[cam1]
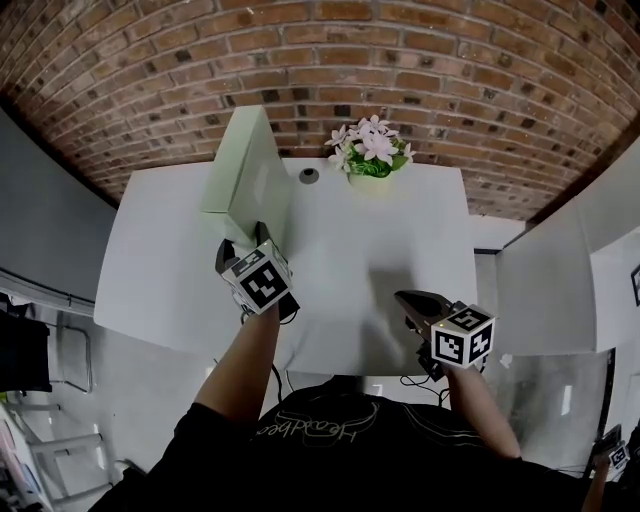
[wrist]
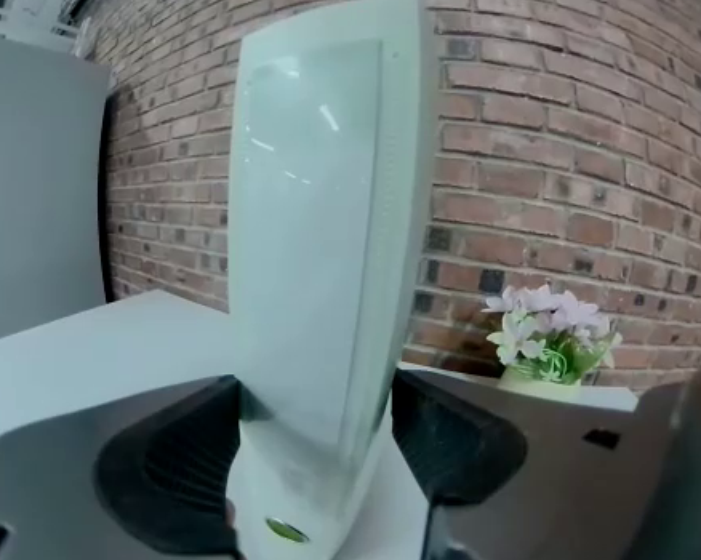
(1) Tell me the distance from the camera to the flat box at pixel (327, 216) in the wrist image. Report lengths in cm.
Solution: Roughly 5.8 cm.
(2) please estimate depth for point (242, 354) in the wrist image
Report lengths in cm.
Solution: Roughly 7.9 cm.
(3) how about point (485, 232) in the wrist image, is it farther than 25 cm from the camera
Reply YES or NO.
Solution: YES.
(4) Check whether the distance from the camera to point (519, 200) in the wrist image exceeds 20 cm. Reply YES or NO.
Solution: YES.
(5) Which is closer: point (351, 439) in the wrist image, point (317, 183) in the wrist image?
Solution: Point (317, 183) in the wrist image.
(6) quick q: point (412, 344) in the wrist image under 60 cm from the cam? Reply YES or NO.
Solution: YES.
